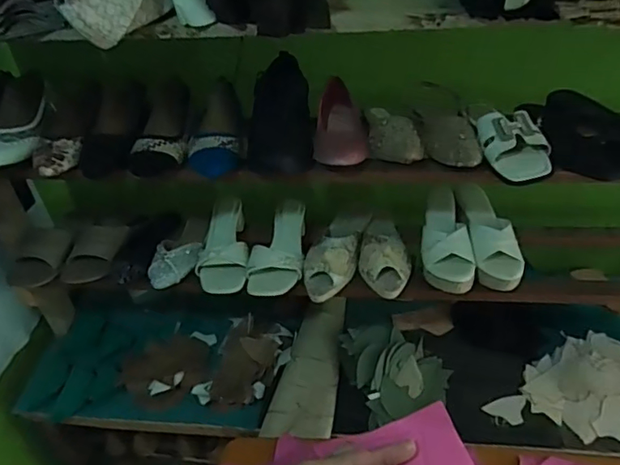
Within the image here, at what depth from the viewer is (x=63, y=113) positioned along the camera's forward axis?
951 millimetres

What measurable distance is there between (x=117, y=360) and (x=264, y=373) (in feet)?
1.093

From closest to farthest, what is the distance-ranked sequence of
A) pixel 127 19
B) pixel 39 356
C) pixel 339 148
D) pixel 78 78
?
pixel 127 19 → pixel 339 148 → pixel 78 78 → pixel 39 356

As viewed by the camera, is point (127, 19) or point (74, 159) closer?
point (127, 19)

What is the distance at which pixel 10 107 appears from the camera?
0.892m

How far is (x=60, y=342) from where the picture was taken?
124.0 centimetres

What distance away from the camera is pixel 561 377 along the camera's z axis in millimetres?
1035

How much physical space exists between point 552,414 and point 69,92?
1064 mm

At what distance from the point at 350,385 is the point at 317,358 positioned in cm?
8.4

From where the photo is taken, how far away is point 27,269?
1031 millimetres

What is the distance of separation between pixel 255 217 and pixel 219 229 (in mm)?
101

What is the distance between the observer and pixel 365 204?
3.610 feet

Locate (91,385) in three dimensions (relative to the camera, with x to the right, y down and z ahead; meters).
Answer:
(-0.446, 0.312, 1.113)

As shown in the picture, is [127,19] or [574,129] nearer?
[127,19]

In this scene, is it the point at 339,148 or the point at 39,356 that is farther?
the point at 39,356

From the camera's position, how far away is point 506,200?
1243 millimetres

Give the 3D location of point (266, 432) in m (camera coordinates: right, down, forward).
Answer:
(-0.078, 0.354, 0.965)

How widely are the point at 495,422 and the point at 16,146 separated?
0.939 meters

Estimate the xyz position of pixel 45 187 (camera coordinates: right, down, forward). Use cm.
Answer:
(-62.2, -10.6, 128.1)

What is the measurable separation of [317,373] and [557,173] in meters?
0.564

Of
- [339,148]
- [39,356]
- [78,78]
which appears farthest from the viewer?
[39,356]

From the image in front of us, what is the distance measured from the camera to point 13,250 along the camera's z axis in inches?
43.52

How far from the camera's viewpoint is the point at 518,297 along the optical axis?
890 mm
